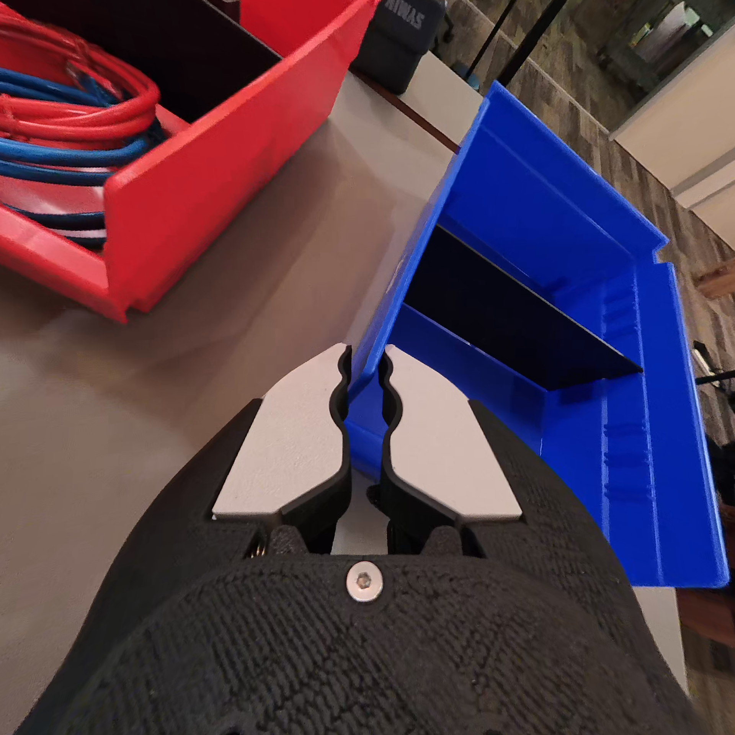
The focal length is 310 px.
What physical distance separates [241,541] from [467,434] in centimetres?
5.8

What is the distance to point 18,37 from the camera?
17.6 centimetres

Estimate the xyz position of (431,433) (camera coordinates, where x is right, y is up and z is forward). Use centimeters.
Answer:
(1.7, -1.8, 8.3)

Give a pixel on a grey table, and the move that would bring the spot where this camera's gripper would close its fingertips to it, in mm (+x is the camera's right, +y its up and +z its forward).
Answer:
(99, 397), offset (-136, -24, 13)

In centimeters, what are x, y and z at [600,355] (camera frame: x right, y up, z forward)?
(17.6, 0.9, 23.3)

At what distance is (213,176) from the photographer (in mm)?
144

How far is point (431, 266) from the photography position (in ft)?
0.700

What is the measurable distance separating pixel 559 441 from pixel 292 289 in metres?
0.249

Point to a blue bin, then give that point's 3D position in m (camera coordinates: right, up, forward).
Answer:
(577, 246), at (0.206, 0.119, 0.303)

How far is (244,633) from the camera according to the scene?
0.044 metres

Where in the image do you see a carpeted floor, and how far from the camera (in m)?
(596, 99), 3.184 m

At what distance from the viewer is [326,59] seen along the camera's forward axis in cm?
18.3

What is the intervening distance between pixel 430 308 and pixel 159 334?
188 millimetres

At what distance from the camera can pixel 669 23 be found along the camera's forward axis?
3.092 m

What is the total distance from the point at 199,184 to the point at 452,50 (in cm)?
300.0

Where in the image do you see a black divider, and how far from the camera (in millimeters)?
(509,318), 230 millimeters

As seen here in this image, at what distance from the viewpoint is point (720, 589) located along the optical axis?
3.412 ft

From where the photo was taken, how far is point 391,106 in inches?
13.85

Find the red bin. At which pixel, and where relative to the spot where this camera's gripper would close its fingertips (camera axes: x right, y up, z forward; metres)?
[199,179], offset (-0.072, 0.073, -0.012)

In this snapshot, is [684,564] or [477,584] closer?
[477,584]

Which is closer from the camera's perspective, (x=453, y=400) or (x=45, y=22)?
(x=453, y=400)

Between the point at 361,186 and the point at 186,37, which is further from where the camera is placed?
the point at 361,186
